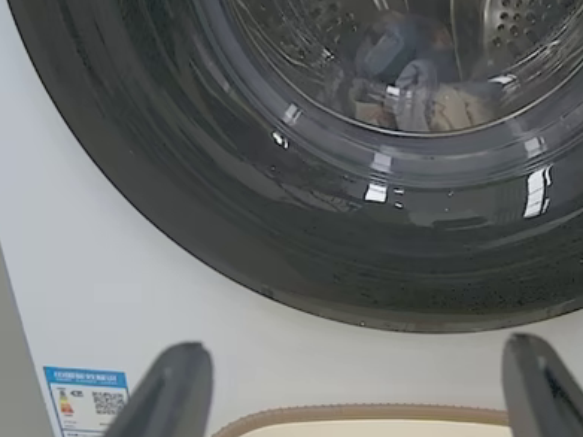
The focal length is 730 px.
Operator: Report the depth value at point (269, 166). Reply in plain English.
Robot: The photo places point (269, 166) at a depth of 46 cm.
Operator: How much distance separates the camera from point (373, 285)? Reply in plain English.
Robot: From where the picture was taken, point (373, 285) is about 47 cm away.
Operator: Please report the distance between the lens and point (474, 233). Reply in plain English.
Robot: In camera coordinates, point (474, 233) has a depth of 45 cm.
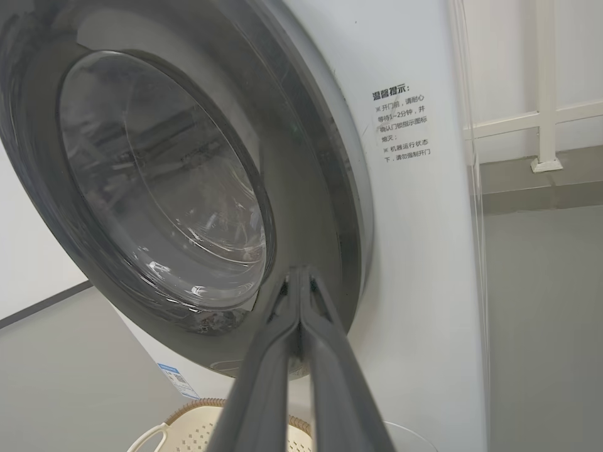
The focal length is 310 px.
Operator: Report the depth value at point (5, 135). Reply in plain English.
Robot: The photo places point (5, 135) at a depth of 33 cm.
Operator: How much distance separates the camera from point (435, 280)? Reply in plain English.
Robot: From where the picture was taken, point (435, 280) is about 24 cm away.
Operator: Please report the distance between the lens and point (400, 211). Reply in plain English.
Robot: In camera coordinates, point (400, 211) has a depth of 22 cm.
